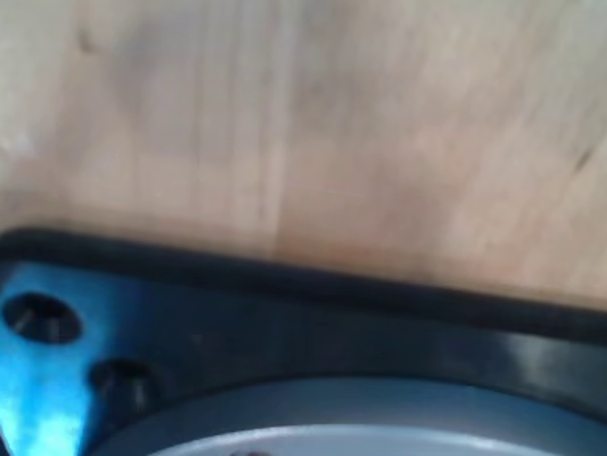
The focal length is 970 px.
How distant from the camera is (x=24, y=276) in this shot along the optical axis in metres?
0.134

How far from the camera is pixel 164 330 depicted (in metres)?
0.140

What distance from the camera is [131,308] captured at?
137 mm

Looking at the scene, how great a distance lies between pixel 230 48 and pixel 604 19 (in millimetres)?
40

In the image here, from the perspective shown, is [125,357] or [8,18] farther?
[125,357]

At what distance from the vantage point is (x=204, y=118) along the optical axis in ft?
0.388

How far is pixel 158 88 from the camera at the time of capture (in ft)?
0.379

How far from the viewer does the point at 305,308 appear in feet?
0.438

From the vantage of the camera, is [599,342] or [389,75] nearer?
[389,75]

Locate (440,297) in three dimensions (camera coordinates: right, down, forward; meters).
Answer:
(0.019, 0.010, 0.135)

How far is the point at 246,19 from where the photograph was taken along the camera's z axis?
108 millimetres

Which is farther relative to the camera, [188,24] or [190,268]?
[190,268]

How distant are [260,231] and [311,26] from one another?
1.30 inches

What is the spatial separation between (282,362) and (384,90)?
48 millimetres

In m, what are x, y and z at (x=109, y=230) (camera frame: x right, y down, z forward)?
(-0.027, 0.000, 0.133)

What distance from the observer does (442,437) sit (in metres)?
0.136

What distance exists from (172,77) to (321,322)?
1.63 inches

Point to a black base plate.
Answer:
(391,324)
